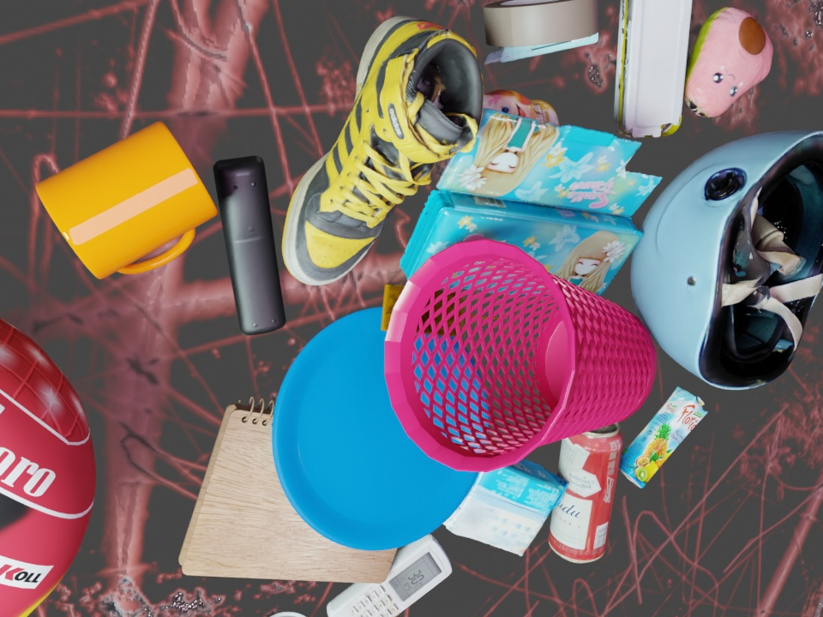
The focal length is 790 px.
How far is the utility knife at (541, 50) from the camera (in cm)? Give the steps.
Edges: (486, 57), (598, 39)
Real size across the view ~ 10.3 cm
Size in the image = sqrt((598 - 486)**2 + (57 - 39)**2) = 113 px
Depth = focal length * real size / size in the image = 790 * 10.3 / 113 = 72.0 cm
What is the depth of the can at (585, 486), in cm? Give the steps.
Edges: (594, 431), (575, 563)
Real size across the view ~ 15.2 cm
Size in the image = sqrt((594 - 575)**2 + (563 - 431)**2) = 133 px
Depth = focal length * real size / size in the image = 790 * 15.2 / 133 = 90.3 cm
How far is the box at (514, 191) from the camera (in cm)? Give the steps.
Edges: (401, 268), (660, 178)
Real size across the view ~ 25.0 cm
Size in the image = sqrt((660 - 401)**2 + (268 - 178)**2) = 274 px
Depth = focal length * real size / size in the image = 790 * 25.0 / 274 = 72.1 cm
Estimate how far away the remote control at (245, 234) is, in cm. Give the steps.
Edges: (238, 157), (263, 333)
Real size across the view ~ 14.7 cm
Size in the image = sqrt((263 - 238)**2 + (333 - 157)**2) = 178 px
Depth = focal length * real size / size in the image = 790 * 14.7 / 178 = 65.2 cm
